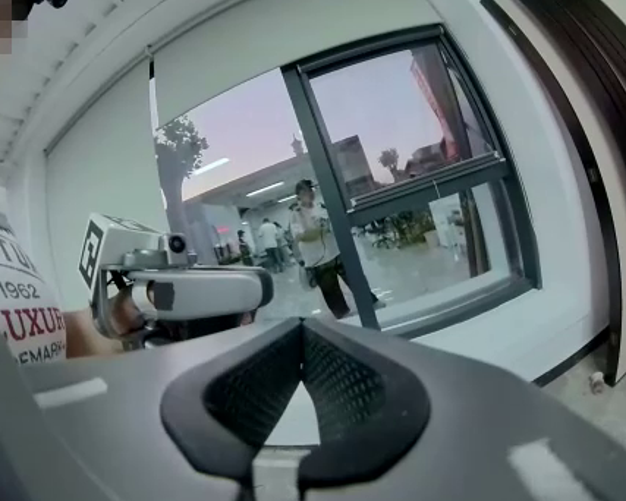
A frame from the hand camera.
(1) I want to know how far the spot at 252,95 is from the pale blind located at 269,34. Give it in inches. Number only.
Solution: 14.5
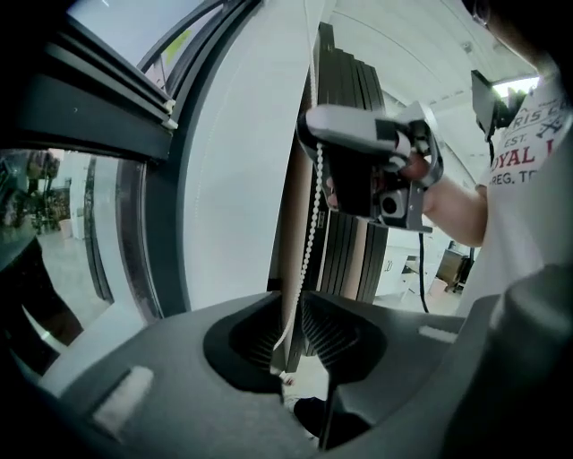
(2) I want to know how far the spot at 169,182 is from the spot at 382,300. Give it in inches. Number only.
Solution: 79.5
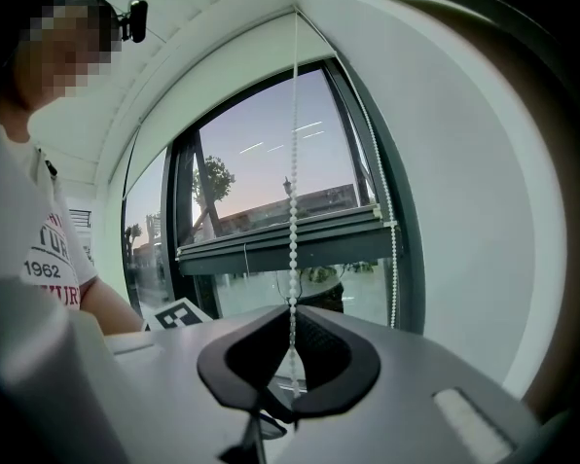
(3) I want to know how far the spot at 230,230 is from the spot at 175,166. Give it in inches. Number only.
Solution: 19.0
